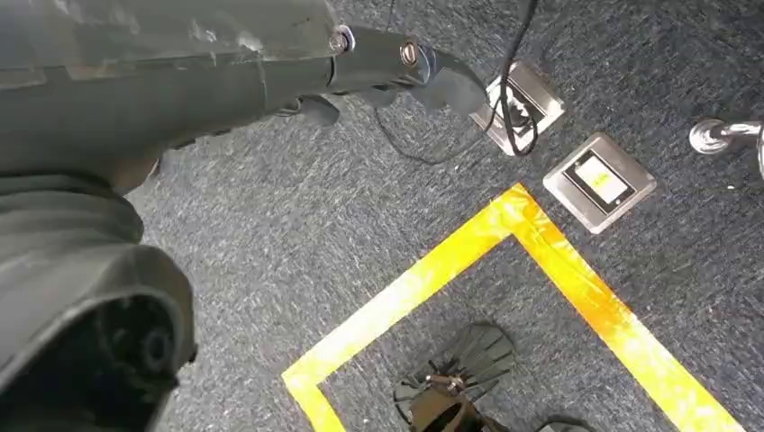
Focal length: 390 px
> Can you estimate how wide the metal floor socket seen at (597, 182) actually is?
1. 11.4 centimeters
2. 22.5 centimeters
1.
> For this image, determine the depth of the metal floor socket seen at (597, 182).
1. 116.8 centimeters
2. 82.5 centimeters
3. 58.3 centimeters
3.
